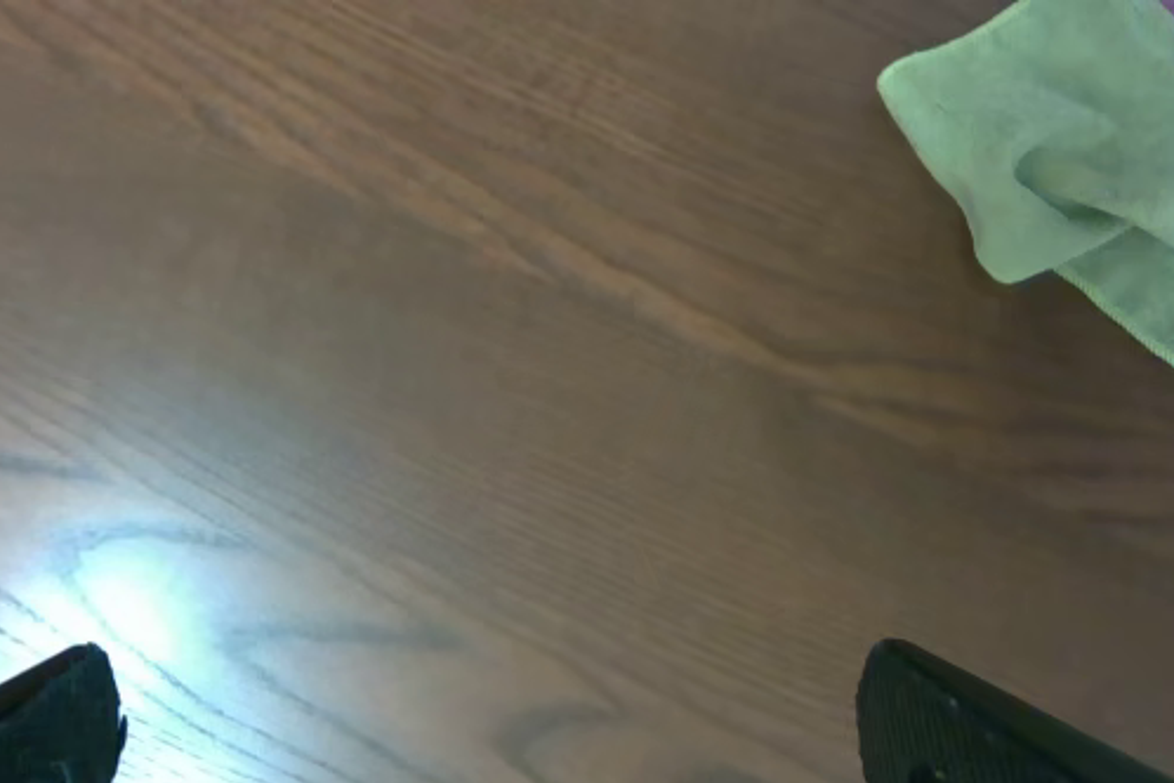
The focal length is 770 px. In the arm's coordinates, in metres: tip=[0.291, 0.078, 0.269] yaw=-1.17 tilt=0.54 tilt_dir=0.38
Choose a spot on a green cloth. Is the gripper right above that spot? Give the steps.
Green cloth: at (1066, 114)
Going straight down, the gripper lands at: (474, 554)
Error right in the picture ~ 0.280 m
Error up in the picture ~ 0.207 m
Picture right, in the arm's axes = (cos(yaw), sin(yaw)) = (cos(-1.17), sin(-1.17)) = (0.390, -0.921)
Picture up, in the arm's axes = (-sin(yaw), cos(yaw)) = (0.921, 0.390)
Move = error right * picture right + error up * picture up = 0.280 * (0.390, -0.921) + 0.207 * (0.921, 0.390) = (0.300, -0.177) m
Target = tip + move = (0.291, 0.078) + (0.300, -0.177) = (0.591, -0.099) m
Length of the move = sqrt(0.300**2 + (-0.177)**2) = 0.348 m
Lined up (within 0.02 m)? 0.348 >= 0.02, so no
